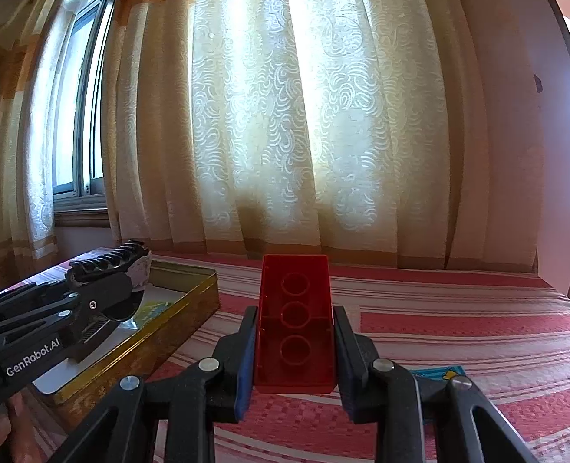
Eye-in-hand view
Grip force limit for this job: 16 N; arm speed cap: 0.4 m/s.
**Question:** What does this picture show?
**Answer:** A black gripper reaches over a striped reddish surface, with a red block in front of it, an open box to the left and curtains behind.

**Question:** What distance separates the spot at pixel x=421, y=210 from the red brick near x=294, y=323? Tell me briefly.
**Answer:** About 441 millimeters.

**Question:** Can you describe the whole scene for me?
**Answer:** A striped, reddish surface stretches out in front of long, pale curtains, with part of a window showing on the left. A red block with circular marks stands at the centre by the black gripper parts, and an open cardboard-coloured box sits on the left. A small blue item lies on the surface towards the right.

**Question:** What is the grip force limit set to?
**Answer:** 16 N

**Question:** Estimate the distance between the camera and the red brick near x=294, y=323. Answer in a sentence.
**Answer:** The depth is 104 millimeters.

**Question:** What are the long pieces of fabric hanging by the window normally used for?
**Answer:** Blocking light and giving privacy

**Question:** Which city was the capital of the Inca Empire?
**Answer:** Cusco

